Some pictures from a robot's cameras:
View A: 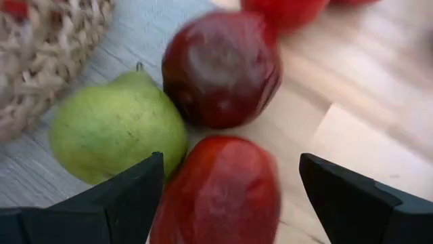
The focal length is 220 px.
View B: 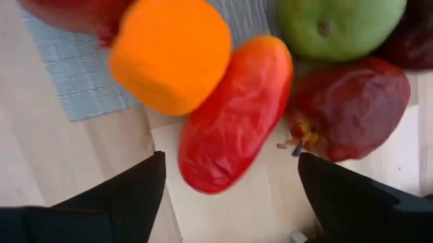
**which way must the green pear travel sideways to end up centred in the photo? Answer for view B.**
left

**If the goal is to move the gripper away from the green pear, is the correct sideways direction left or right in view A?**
right

